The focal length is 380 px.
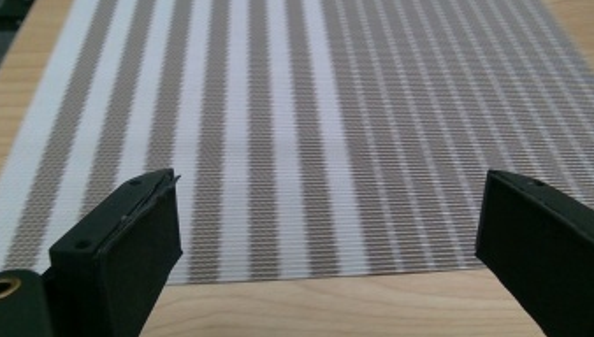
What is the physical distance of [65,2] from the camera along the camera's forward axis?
0.740ft

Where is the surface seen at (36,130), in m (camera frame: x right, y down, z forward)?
(-0.120, -0.017, 0.173)

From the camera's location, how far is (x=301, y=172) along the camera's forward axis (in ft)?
0.55

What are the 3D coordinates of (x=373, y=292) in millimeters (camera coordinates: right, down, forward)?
(28, 46, 140)

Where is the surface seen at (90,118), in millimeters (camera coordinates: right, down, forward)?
(-98, -24, 178)

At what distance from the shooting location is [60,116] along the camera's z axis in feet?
0.58

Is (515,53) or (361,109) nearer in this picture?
(361,109)

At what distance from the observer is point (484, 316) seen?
0.14 m

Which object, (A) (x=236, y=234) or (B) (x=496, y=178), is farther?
(A) (x=236, y=234)

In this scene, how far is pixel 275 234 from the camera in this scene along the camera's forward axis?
0.496 feet

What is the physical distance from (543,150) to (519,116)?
0.02 metres

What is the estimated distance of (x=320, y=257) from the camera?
0.15m

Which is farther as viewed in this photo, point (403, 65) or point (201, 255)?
point (403, 65)

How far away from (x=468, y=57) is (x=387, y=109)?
0.223 feet

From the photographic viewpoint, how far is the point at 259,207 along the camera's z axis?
15.7 centimetres

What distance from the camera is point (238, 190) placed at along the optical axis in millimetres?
161

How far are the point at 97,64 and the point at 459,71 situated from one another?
19.5 centimetres

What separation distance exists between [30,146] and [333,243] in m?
0.14

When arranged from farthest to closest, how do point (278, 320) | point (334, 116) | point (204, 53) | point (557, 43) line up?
1. point (557, 43)
2. point (204, 53)
3. point (334, 116)
4. point (278, 320)

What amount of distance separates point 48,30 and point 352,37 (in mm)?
173

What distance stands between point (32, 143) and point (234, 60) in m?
0.10

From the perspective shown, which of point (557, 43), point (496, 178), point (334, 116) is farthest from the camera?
point (557, 43)

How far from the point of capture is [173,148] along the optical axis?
17.1 cm
